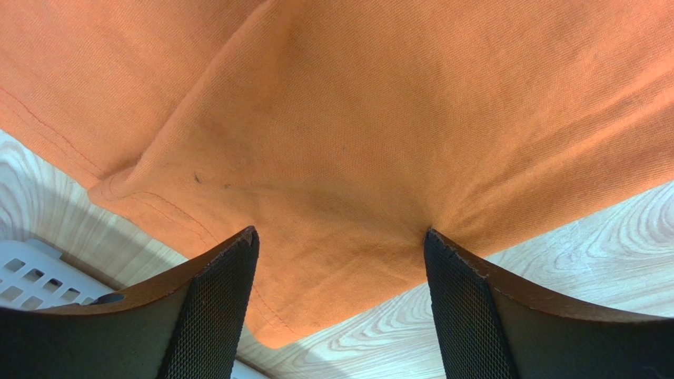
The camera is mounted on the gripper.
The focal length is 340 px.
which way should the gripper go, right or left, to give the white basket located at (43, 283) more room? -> right
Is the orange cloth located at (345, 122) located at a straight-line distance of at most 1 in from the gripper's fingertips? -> no
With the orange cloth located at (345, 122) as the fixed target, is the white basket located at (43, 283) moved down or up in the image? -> up
